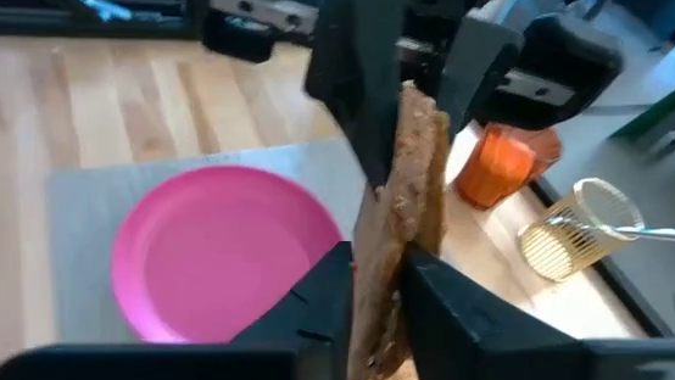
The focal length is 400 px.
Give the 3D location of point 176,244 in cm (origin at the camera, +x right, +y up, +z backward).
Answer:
(-14.0, -4.7, -34.8)

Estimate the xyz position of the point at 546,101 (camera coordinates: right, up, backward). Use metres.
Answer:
(0.103, 0.043, -0.192)

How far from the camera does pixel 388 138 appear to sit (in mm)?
131

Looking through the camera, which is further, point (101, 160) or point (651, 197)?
point (651, 197)

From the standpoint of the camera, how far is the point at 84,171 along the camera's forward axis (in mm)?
368

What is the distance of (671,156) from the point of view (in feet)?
9.102

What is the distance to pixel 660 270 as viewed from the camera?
1854 mm

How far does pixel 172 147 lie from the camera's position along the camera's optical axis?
0.415m

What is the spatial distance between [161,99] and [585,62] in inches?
16.49

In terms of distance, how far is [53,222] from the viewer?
331 millimetres

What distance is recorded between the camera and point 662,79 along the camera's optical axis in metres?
3.551

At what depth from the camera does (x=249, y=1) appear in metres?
0.163

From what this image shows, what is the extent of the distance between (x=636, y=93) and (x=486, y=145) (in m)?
3.741

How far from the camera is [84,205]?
1.140ft

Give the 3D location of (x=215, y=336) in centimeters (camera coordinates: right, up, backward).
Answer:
(-9.5, -11.5, -31.0)

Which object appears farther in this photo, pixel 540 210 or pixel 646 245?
pixel 646 245

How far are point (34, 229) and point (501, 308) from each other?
37.3 cm

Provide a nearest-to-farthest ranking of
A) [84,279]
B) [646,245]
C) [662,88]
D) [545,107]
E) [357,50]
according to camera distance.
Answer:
[357,50], [545,107], [84,279], [646,245], [662,88]

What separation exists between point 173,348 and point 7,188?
399 mm

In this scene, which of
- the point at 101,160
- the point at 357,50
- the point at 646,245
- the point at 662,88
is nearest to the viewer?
the point at 357,50

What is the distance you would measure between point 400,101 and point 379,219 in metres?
0.038

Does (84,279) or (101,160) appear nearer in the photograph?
(84,279)

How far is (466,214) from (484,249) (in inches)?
1.92
